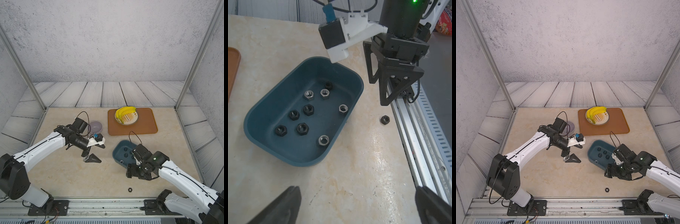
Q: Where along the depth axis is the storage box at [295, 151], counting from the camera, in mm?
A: 267 millimeters
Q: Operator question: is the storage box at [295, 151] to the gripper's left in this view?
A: yes
